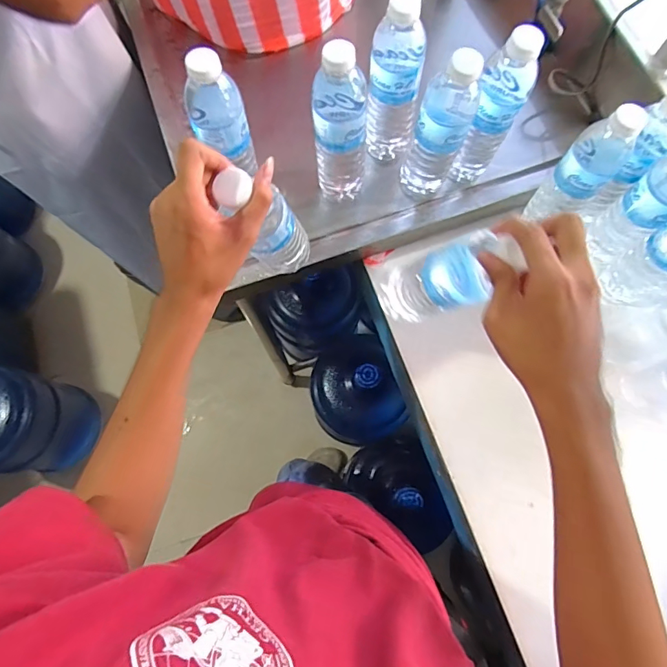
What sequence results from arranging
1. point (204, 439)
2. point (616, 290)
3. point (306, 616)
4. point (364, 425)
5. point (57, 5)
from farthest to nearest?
point (204, 439) → point (364, 425) → point (616, 290) → point (57, 5) → point (306, 616)

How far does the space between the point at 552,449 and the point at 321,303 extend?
2.669 ft

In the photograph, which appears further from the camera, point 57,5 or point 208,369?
point 208,369

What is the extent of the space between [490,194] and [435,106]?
0.611ft

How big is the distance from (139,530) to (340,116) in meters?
0.446

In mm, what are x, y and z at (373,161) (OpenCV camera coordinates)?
(57, -243, 632)

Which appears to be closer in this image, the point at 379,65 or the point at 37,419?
the point at 379,65

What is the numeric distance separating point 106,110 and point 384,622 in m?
0.781

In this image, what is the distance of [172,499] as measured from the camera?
131.0 cm

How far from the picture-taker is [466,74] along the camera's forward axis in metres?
0.424

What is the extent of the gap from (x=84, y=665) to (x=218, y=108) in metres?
0.464

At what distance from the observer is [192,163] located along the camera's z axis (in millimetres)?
322

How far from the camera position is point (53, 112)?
2.149ft

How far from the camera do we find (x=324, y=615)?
11.38 inches

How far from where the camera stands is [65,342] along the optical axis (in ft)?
4.751

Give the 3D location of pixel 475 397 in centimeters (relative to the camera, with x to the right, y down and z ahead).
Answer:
(17.4, 7.8, 54.7)

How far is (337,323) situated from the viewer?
44.83 inches

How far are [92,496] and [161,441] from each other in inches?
2.51

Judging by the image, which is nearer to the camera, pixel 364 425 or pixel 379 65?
pixel 379 65

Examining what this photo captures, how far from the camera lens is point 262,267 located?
1.864 feet

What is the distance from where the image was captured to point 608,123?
46.8cm

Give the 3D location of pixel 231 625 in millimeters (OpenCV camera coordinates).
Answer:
(-52, 148, 227)

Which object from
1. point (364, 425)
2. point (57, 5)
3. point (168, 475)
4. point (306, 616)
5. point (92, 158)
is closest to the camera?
point (306, 616)
